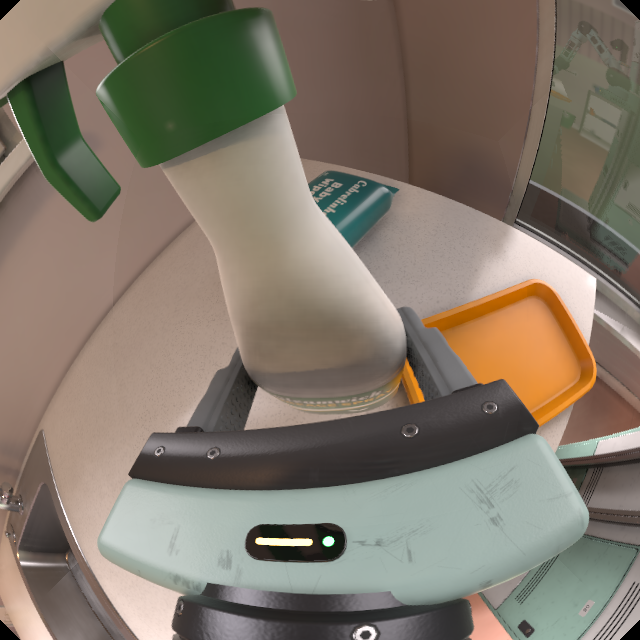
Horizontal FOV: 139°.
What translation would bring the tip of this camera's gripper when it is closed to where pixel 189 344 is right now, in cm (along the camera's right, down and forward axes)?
(-16.4, 1.9, 14.5)

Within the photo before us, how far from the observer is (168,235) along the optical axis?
16.26 inches

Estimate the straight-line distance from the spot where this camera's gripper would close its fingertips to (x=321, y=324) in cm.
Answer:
7.9

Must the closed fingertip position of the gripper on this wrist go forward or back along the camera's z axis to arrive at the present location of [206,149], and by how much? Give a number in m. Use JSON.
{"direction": "back", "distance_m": 0.120}

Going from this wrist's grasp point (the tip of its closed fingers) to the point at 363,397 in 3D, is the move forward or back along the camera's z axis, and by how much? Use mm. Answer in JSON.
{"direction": "back", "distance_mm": 33}

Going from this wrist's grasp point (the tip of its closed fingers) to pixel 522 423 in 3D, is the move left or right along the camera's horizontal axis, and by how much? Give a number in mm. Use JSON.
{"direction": "right", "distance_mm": 42}

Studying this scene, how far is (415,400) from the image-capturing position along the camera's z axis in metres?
0.199

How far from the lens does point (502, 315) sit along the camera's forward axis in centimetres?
22.6

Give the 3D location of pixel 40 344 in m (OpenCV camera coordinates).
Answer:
(-0.495, 0.043, 0.277)

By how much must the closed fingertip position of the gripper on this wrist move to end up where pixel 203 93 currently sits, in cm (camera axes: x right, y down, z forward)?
(-1.9, -4.0, -12.9)

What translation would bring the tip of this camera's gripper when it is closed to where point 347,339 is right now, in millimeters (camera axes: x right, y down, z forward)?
(5, -5, -69)

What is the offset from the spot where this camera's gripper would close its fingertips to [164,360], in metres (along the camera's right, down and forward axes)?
(-0.202, 0.041, 0.142)

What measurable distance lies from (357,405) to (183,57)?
145 millimetres

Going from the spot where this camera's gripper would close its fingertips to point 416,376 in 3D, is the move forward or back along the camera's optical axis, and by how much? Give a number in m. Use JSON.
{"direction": "back", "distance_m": 0.042}

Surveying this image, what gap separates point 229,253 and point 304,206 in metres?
0.019

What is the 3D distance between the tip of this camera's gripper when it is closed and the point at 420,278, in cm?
16.9

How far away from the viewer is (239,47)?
0.020 meters

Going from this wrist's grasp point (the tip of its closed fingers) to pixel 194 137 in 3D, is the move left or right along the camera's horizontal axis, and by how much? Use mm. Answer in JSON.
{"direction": "left", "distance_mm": 21}

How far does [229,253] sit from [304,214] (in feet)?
0.060

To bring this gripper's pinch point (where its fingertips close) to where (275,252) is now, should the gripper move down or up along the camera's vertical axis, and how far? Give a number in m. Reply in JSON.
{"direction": "up", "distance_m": 0.025}
